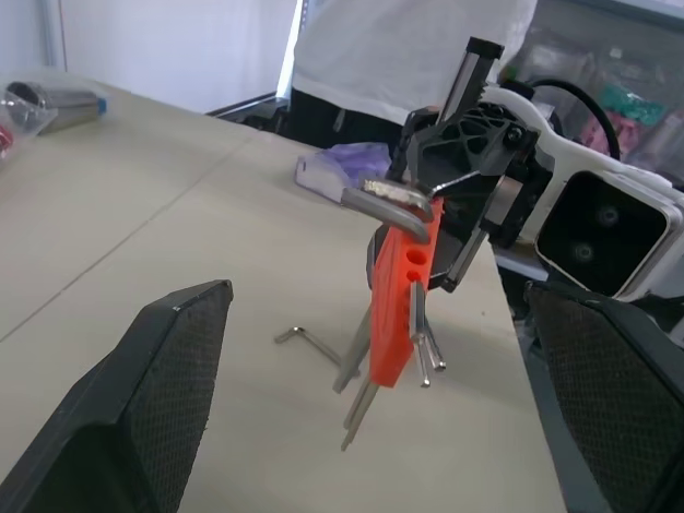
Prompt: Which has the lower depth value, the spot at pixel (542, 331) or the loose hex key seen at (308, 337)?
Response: spot at pixel (542, 331)

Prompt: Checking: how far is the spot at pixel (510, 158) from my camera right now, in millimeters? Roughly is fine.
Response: 152

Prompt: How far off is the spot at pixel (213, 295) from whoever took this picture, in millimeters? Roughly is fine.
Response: 88

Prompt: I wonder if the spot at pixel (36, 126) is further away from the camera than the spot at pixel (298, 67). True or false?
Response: False.

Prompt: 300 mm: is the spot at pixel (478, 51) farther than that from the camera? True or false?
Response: False.

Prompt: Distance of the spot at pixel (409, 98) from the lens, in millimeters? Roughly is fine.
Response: 759

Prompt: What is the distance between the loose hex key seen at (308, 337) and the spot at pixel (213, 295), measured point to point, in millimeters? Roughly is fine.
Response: 253

